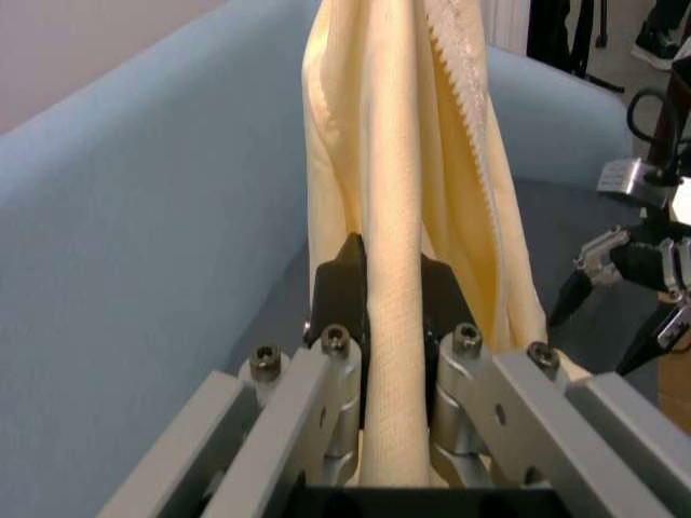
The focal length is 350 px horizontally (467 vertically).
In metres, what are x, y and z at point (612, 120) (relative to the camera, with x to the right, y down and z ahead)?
(0.440, -0.173, 0.565)

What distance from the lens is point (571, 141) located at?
591 mm

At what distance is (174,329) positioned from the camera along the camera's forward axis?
1.855ft

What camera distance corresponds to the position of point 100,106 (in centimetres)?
46.9

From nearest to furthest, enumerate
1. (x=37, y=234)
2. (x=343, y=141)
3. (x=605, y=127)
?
(x=343, y=141)
(x=37, y=234)
(x=605, y=127)

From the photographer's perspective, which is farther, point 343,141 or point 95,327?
point 95,327

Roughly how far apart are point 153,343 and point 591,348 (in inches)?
24.76

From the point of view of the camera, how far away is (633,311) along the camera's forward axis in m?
0.496

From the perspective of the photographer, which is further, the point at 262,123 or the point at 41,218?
the point at 262,123

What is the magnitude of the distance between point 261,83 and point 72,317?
1.420ft

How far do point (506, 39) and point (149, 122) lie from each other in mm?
1078

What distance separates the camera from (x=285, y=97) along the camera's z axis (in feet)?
2.406

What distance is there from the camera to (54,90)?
504 millimetres

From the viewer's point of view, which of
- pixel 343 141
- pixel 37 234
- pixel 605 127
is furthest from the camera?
pixel 605 127

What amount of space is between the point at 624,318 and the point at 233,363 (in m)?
0.624

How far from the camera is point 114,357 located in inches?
19.30

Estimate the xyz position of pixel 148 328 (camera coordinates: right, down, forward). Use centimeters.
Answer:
(-29.4, 7.6, 52.8)

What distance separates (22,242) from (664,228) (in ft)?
2.210

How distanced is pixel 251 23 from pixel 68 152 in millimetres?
363

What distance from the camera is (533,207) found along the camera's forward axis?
24.34 inches

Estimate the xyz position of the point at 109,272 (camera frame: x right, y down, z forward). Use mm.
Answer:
(-318, 11, 475)

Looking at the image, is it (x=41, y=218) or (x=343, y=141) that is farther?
(x=41, y=218)

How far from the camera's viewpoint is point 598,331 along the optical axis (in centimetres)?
48.1
